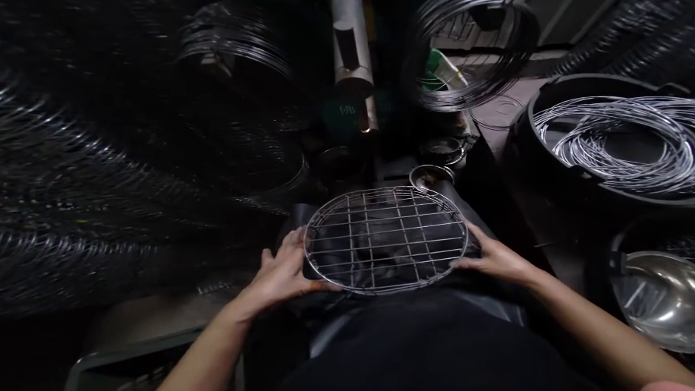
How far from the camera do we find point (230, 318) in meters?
0.336

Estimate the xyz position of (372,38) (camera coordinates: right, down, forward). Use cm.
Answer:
(5.2, -44.8, 47.8)

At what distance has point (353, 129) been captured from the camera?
891 mm

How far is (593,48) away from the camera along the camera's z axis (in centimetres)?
68.1

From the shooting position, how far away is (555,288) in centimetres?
27.5

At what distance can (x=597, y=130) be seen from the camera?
428 millimetres

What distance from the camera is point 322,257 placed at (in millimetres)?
481

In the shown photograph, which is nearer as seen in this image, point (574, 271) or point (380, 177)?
point (574, 271)

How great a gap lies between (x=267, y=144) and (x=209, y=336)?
63.8 cm

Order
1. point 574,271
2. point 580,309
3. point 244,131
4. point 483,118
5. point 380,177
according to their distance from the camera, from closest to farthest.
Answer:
point 580,309 < point 574,271 < point 483,118 < point 244,131 < point 380,177

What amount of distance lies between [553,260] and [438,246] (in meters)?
0.265

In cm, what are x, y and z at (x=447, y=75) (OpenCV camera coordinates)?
(32.8, -52.9, 69.8)

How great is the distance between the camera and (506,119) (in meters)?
0.556

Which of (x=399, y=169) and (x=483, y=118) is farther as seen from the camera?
(x=399, y=169)

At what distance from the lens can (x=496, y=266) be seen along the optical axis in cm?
31.0

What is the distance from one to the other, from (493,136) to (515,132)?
13.6cm

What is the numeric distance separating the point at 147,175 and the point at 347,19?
2.054 feet

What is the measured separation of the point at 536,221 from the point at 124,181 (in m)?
0.893

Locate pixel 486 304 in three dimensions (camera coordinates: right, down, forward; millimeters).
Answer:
(202, 210, 334)

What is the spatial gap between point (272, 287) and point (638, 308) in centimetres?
64.0

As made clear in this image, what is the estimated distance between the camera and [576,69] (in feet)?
2.387

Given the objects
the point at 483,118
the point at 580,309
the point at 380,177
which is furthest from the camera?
the point at 380,177
